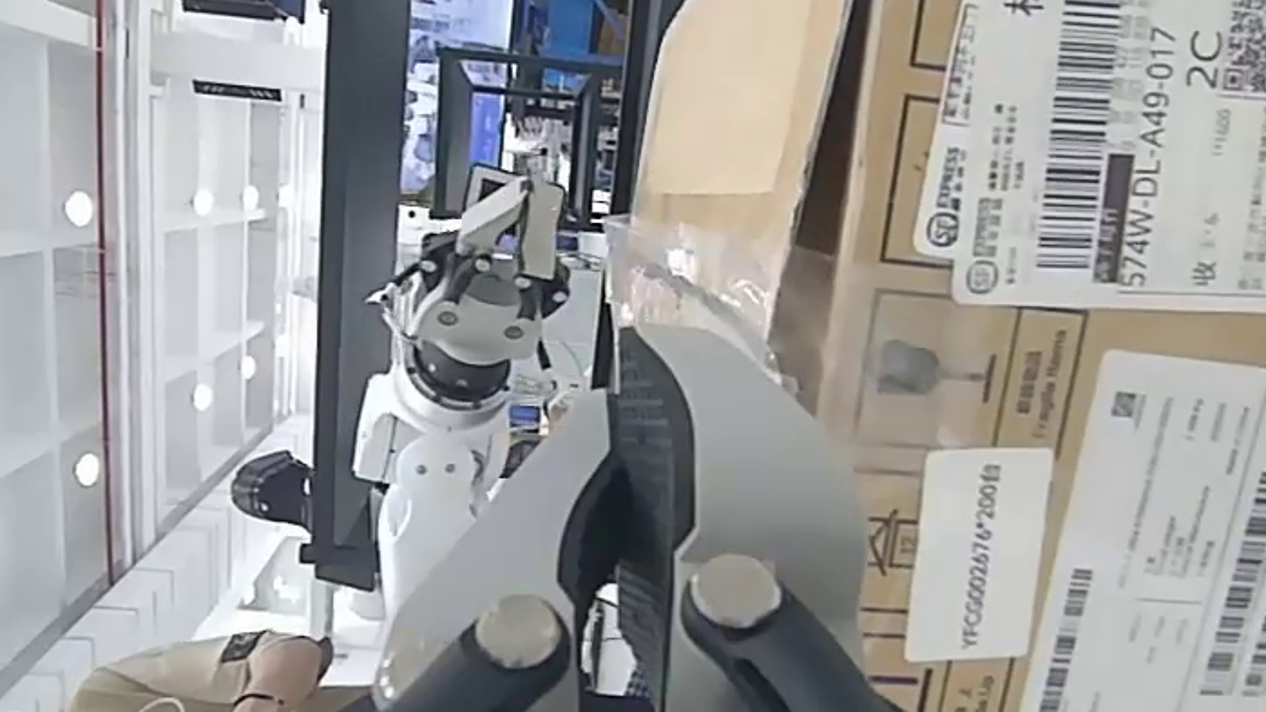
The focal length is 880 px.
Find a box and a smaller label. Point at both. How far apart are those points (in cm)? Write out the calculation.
Box: pixel (1085, 131), depth ≈ 17.2 cm
Smaller label: pixel (980, 504), depth ≈ 18.7 cm
Offset across the image ≈ 7.8 cm
Depth offset = 18.7 - 17.2 = 1.5 cm
Straight-line distance = sqrt(offset across the image^2 + depth offset^2) = sqrt(7.8^2 + 1.5^2) = 7.9 cm
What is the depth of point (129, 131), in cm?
514.8
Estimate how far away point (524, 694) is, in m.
0.08
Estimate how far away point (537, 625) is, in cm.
8.4
